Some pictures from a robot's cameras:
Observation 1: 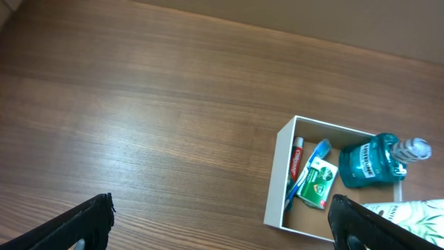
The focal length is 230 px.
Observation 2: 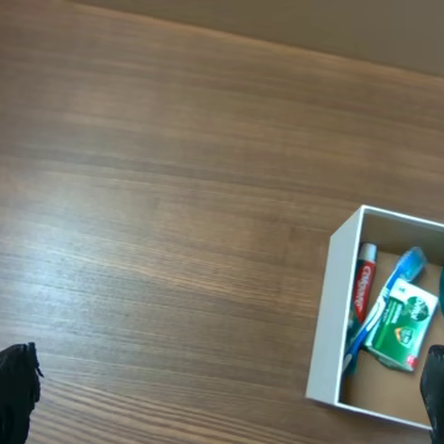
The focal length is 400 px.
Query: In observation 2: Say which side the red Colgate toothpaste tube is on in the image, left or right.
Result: Right
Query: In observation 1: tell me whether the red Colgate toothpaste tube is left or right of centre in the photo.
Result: Right
